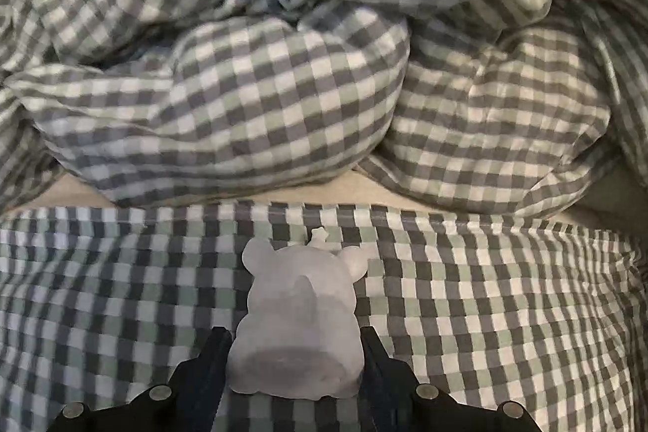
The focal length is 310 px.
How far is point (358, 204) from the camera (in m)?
0.171
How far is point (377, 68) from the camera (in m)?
0.134
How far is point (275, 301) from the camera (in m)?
0.103
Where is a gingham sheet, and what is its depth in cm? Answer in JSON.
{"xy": [34, 312], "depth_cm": 12.6}
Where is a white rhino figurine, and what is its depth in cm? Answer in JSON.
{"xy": [296, 345], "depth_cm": 8.9}
